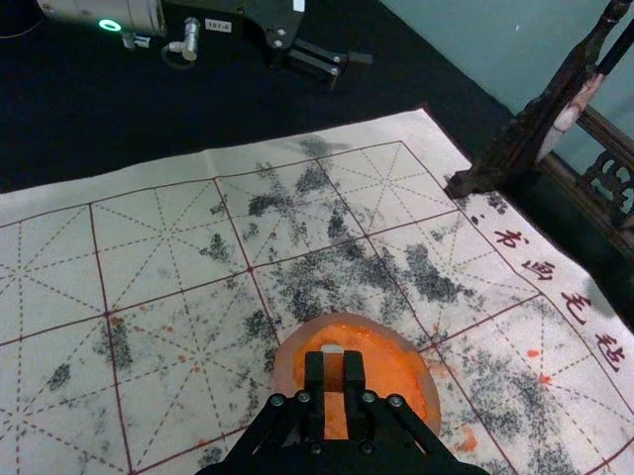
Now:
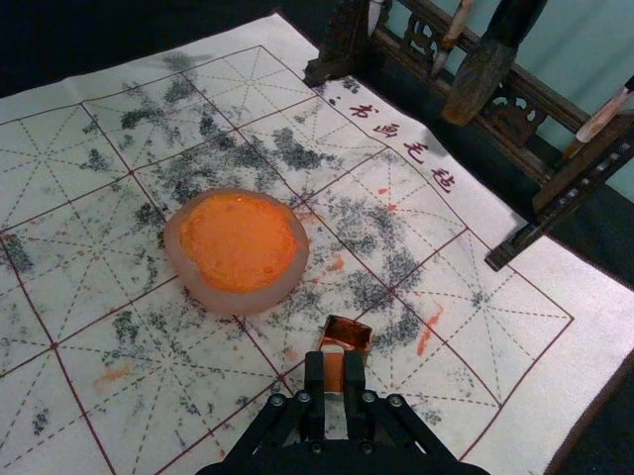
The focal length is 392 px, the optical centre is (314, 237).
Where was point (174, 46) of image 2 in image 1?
[313, 129]
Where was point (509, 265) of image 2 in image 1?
out of view
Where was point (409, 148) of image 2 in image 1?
[568, 301]
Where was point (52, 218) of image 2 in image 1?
[161, 307]
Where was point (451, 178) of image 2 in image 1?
[619, 350]
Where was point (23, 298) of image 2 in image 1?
[114, 403]
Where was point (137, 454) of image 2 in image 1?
out of view
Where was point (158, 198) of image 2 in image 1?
[273, 307]
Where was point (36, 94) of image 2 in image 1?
[174, 162]
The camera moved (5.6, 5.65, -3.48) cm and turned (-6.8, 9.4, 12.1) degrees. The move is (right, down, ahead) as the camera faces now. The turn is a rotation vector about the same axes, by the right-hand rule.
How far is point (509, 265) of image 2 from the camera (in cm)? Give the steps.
Same point in image 1: out of view, so can't triangulate
Estimated depth ≈ 30.7 cm
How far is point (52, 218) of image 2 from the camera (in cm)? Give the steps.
Same point in image 1: (161, 307)
Lens distortion: small
With the camera's turn undone = (161, 307) rotated by (6.8, -9.4, -12.1) degrees = (100, 303)
Parallax in y = 303 − 218 = 85 px
Pixels from centre = 303 − 237 = 66 px
Depth = (focal length × move down − pixels from centre × move ahead) / parallax = (392 × 5.65 − 66 × (-3.48)) / 85 = (2214.8 − (-229.68)) / 85 = 2444.48 / 85 = 28.8 cm
